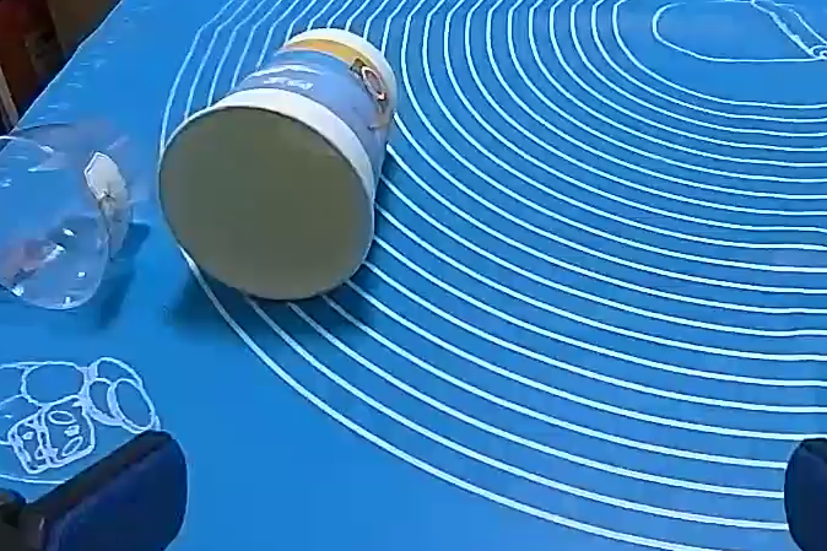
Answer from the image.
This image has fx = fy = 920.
Prompt: With the least rotation, the arm should get the blue-and-white paper cup off the edge of the image. Should the camera yaw left or right?
Response: Right.

Prompt: Should the camera pan left to bring the blue-and-white paper cup to the centre of the shot?
Response: Yes.

